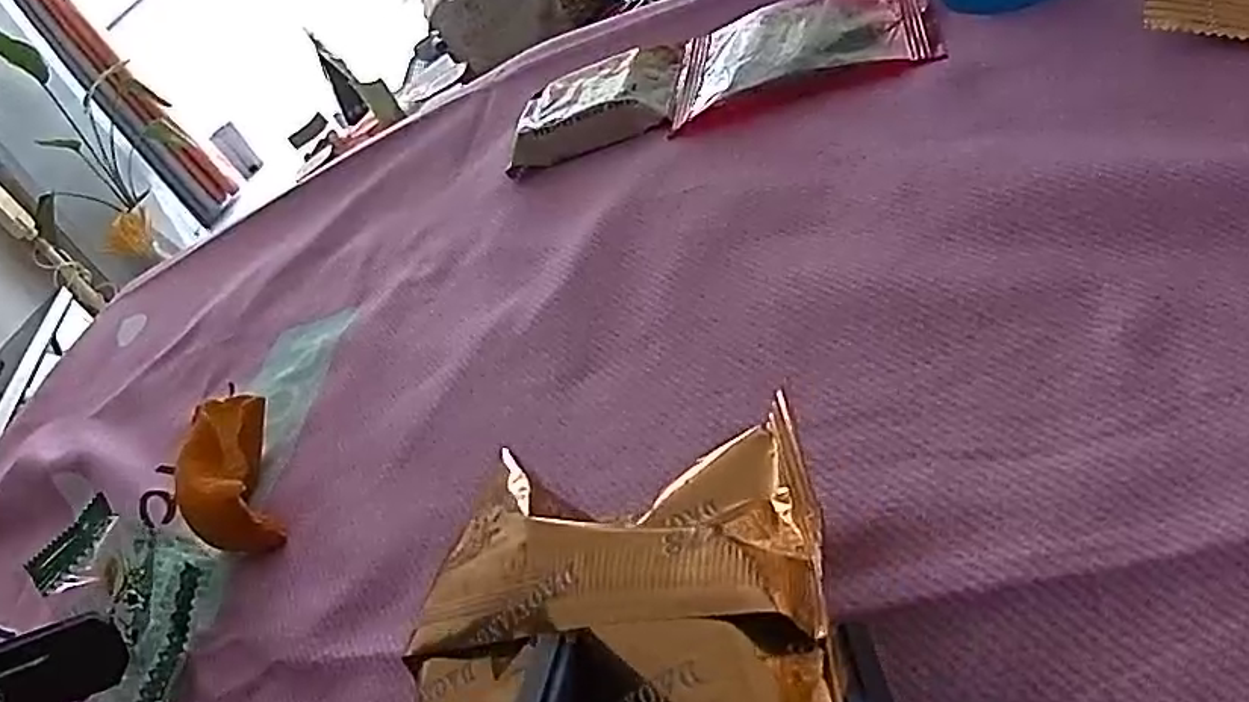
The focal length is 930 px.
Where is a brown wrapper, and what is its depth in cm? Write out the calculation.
Location: (591, 112)
Endpoints: (514, 137), (681, 76)
Span in the image = √((681 - 514)² + (137 - 76)²) = 178 px
Physical span ≈ 5.7 cm
Depth = focal length × physical span / span in the image = 930 × 5.7 / 178 = 29.8 cm
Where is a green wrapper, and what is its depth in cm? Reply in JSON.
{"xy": [159, 611], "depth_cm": 23.0}
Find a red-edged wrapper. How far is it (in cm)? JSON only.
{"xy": [810, 37], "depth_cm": 25.7}
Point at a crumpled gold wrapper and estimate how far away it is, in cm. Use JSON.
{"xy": [644, 596], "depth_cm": 11.3}
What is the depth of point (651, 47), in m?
0.308
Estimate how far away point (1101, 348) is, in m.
0.147
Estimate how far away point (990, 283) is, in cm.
16.9
